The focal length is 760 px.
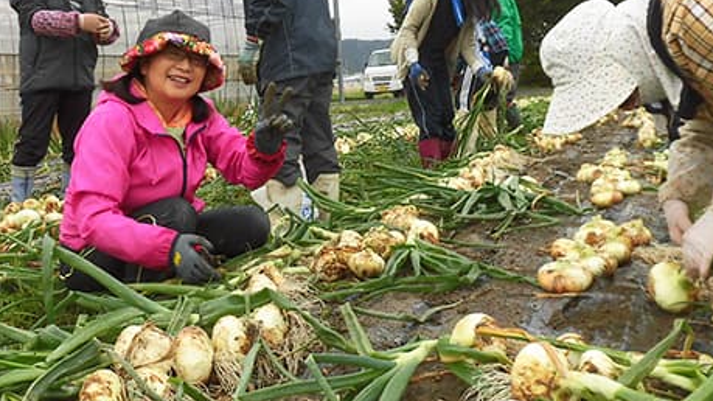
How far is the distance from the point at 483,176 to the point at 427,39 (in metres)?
1.50

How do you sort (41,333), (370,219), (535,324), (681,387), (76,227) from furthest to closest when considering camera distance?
(370,219) > (76,227) > (535,324) > (41,333) > (681,387)

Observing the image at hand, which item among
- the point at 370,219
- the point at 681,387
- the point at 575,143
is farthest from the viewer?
the point at 575,143

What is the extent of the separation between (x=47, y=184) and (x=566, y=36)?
410 cm

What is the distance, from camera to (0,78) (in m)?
7.82

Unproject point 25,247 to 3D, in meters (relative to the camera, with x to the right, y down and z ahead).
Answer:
(-1.11, 0.16, 2.49)

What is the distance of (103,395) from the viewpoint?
1.34 m

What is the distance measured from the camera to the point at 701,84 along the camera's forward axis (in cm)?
164

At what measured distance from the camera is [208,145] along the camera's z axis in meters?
2.66

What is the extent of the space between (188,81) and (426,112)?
102 inches

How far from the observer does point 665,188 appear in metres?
1.99

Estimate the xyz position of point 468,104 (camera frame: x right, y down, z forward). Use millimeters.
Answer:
(709, -609, 4871)

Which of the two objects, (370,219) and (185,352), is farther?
(370,219)

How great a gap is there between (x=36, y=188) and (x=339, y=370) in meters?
3.77

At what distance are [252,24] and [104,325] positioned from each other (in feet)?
6.59

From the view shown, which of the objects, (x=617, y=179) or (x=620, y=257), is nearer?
(x=620, y=257)

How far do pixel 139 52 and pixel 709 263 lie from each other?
1.63 m

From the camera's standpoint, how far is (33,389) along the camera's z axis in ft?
4.34

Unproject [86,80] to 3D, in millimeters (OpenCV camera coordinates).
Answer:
(-1376, -613, 3795)

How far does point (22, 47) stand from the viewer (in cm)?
369

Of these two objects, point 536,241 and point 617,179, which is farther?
point 617,179

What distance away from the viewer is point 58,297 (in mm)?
2214

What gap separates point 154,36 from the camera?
2.24m
